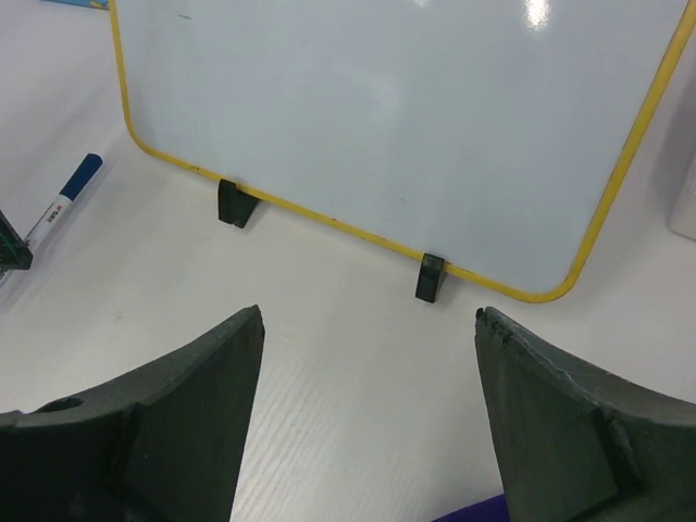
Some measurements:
Operator: How much extra distance from the camera does pixel 464,127 have compared with pixel 639,59?
Robot: It's 5.0 centimeters deeper.
Operator: Is pixel 609,463 located more distant from the camera compared to pixel 630,44?
Robot: No.
Operator: Depth of pixel 24,228 from the viewer?
Robot: Estimated at 39.2 centimeters.
Operator: What's the z-distance of pixel 25,103 from the camera?
Robot: Around 45.9 centimeters.
Operator: Measure pixel 639,59 to pixel 630,44, straight line.
Robot: Close to 0.8 centimeters.
